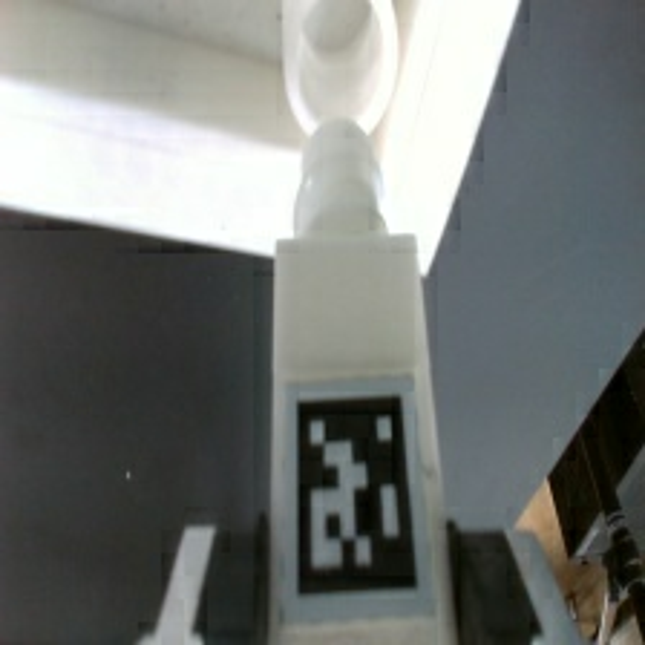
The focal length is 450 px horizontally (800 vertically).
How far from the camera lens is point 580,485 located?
3.366 ft

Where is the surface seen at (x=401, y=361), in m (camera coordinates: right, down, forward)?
(0.013, 0.004, 0.079)

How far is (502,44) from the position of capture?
0.133 m

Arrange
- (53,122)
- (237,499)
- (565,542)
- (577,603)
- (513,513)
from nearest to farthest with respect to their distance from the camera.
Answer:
(53,122), (237,499), (513,513), (565,542), (577,603)

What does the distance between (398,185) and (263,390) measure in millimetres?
115

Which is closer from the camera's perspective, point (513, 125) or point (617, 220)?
point (513, 125)

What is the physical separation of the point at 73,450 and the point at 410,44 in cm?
21.8

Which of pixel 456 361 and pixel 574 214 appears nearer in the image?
pixel 574 214

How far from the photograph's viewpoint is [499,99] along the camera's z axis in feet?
0.575

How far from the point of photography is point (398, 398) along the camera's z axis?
77 millimetres

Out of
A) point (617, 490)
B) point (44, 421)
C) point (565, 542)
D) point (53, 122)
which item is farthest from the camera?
point (565, 542)

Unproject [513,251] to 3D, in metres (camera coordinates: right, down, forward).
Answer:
(0.087, -0.017, 0.213)

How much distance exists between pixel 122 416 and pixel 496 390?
8.09 inches

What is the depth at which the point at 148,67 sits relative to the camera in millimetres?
141

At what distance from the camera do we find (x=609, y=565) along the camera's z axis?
1.895ft

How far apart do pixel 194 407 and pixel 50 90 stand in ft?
0.428

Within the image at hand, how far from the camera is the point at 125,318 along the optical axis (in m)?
0.209

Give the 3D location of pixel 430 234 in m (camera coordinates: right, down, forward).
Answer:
(0.037, -0.017, 0.164)

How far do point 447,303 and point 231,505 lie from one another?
0.506 ft

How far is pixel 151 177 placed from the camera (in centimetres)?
14.0

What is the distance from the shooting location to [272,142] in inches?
5.58

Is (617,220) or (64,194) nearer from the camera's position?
(64,194)
